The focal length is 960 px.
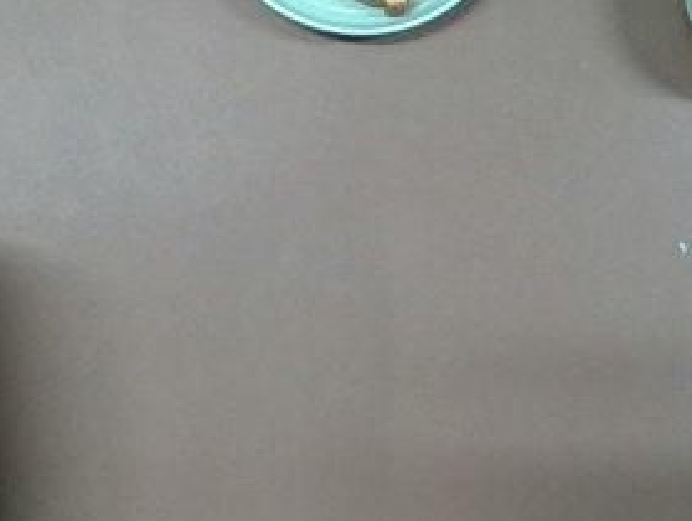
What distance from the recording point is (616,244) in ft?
2.058

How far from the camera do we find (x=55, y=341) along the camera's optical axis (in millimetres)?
628

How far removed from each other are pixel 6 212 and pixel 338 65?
23.5 centimetres

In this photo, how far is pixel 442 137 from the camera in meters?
0.624

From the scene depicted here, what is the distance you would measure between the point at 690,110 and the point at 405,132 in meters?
0.182

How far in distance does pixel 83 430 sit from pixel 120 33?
260mm

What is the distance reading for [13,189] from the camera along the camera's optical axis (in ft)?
2.046

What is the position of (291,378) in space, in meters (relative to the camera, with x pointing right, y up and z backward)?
(-0.036, -0.078, -0.630)

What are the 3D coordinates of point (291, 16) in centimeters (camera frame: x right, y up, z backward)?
(-3.4, 14.9, -60.1)

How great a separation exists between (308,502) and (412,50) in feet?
0.990

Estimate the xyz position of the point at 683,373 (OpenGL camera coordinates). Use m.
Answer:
(0.221, -0.075, -0.631)

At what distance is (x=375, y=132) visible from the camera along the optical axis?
0.624 metres

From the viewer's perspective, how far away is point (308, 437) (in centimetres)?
63.2

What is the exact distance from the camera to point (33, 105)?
2.039 feet

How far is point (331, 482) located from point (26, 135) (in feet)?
0.990

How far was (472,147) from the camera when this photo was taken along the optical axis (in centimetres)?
62.4

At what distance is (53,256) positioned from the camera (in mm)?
626

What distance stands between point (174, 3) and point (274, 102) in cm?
8.8
